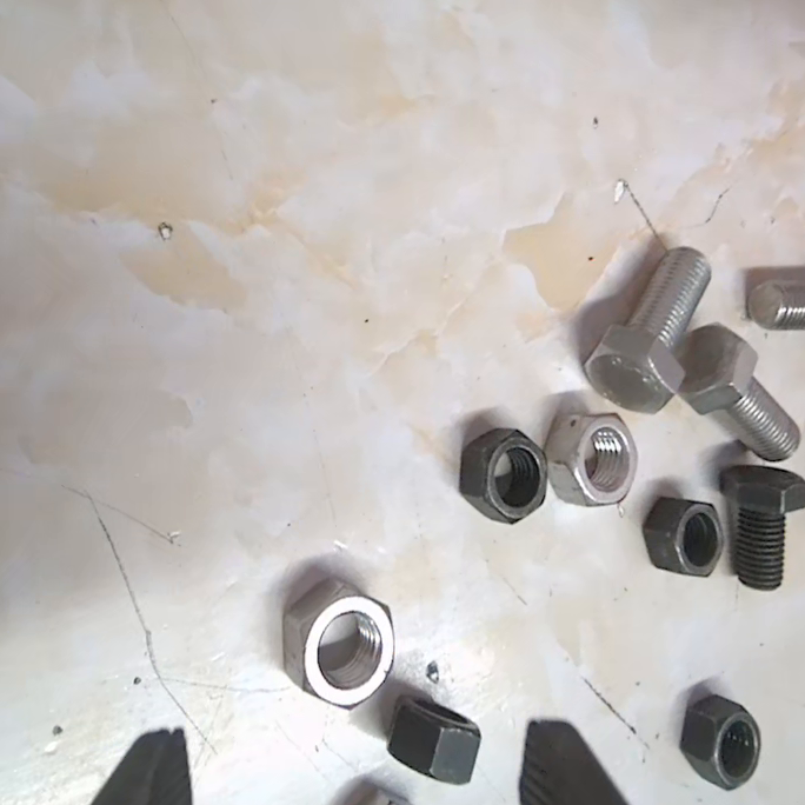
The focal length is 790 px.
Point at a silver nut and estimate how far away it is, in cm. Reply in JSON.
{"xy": [340, 641], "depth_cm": 18.6}
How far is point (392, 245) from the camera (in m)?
0.210
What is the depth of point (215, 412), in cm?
18.6
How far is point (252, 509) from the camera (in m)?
0.188
